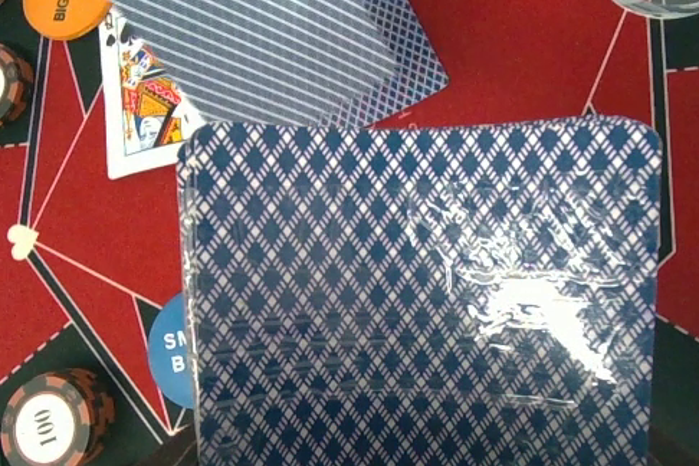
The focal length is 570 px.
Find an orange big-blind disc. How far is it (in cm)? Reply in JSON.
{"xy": [65, 5], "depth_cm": 26.0}
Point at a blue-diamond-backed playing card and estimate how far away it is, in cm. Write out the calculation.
Position in the image: (420, 307)
Opposite edges: (192, 348), (650, 348)
Span in pixels = 650 - 192 = 458 px
Real span ≈ 5.5 cm
Distance = focal length * real span / span in pixels = 570 * 5.5 / 458 = 6.8 cm
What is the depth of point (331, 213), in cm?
6.7
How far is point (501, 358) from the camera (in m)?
0.067
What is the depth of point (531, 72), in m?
0.221
